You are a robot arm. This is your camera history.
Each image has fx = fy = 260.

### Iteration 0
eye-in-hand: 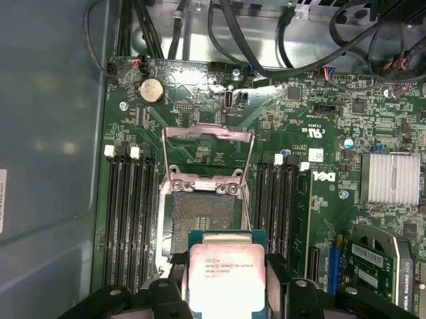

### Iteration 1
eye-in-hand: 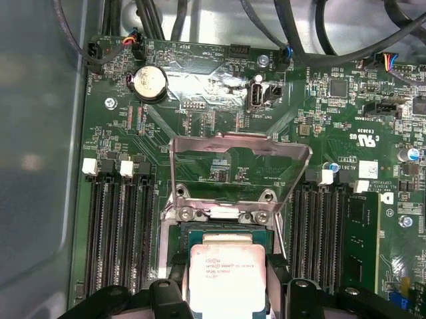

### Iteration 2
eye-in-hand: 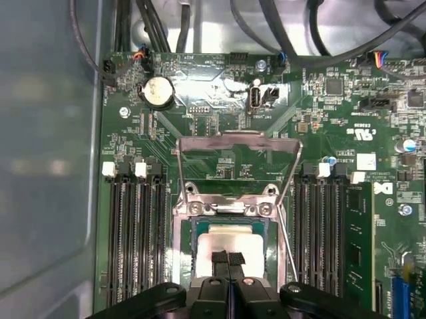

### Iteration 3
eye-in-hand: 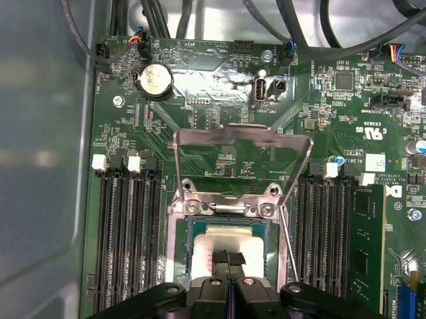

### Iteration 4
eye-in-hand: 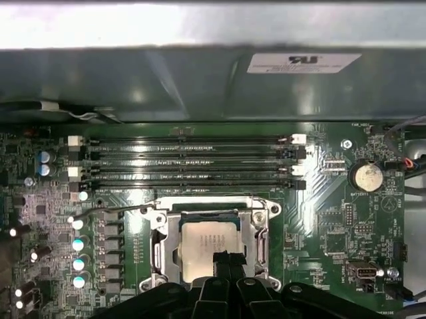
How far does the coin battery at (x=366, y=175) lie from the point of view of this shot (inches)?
I'd say 7.4 in.
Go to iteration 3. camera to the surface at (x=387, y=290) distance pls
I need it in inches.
Looks like 6.7 in.
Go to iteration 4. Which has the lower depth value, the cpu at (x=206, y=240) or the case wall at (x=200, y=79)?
That would be the case wall.
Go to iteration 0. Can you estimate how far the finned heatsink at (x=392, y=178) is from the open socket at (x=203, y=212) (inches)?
The distance is about 6.5 in.
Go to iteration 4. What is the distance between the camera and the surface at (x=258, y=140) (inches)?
Roughly 7.5 in.
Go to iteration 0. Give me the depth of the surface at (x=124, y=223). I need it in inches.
It's 8.8 in away.
